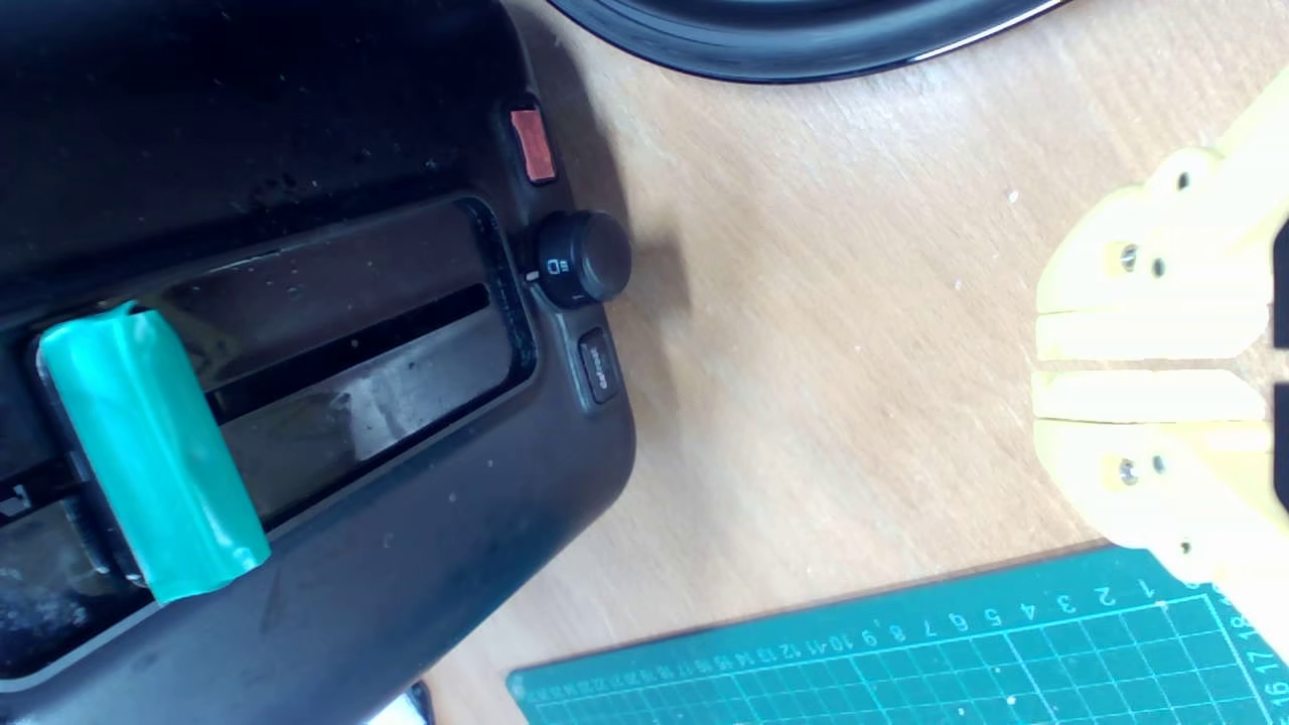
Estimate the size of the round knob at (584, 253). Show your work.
True size ≈ 3.4 cm
Edge pixels: (581, 212), (588, 303)
Size in the image = √((588 − 581)² + (303 − 212)²) = 91 px
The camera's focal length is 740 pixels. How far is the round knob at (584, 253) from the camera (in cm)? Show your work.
Distance = focal length × true size / size in the image = 740 × 3.4 / 91 = 27.6 cm
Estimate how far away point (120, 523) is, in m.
0.153
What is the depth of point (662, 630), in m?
0.421
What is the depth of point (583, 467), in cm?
29.7
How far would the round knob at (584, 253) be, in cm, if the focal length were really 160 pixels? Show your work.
Distance = focal length × true size / size in the image = 160 × 3.4 / 91 = 6.0 cm
